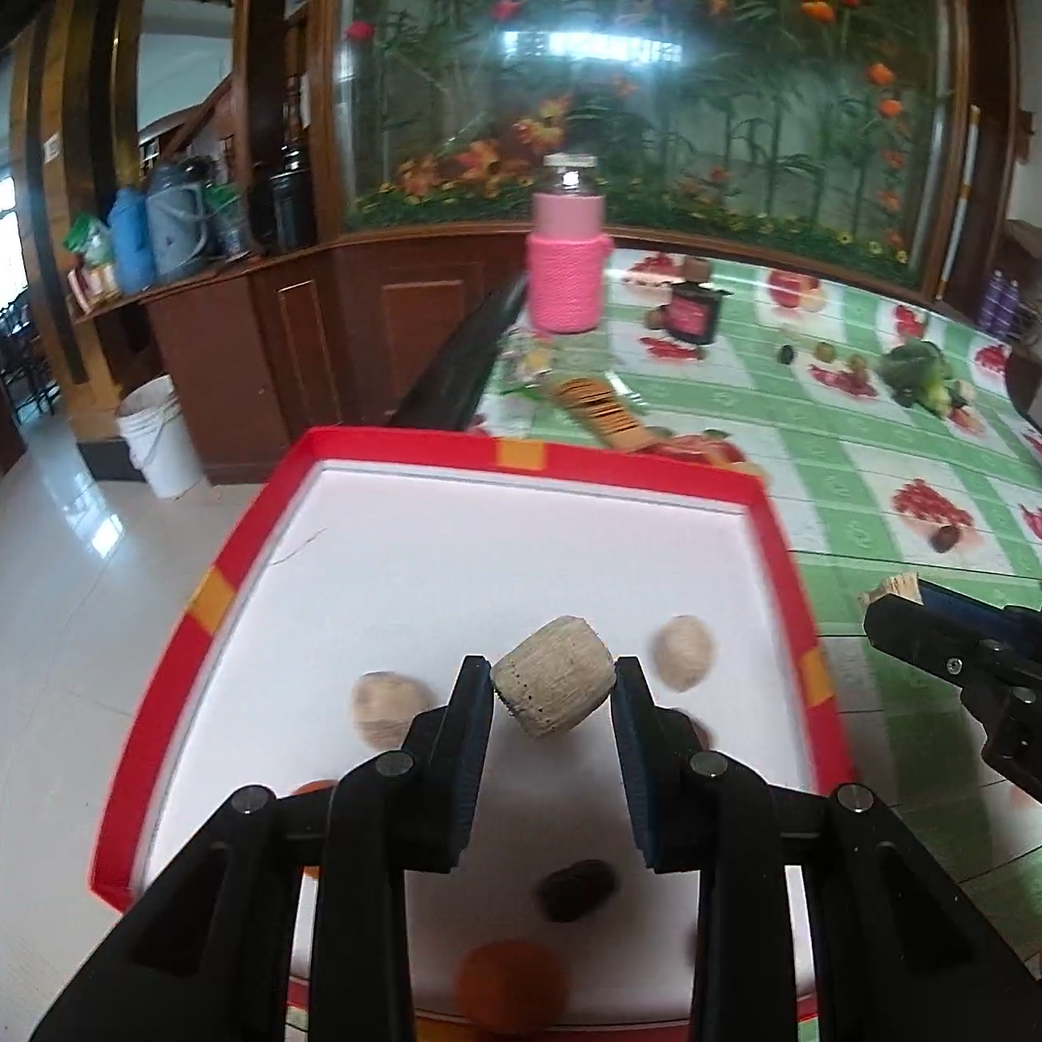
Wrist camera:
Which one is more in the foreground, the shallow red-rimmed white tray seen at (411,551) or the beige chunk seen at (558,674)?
the beige chunk
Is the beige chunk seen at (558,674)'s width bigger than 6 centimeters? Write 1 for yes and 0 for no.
0
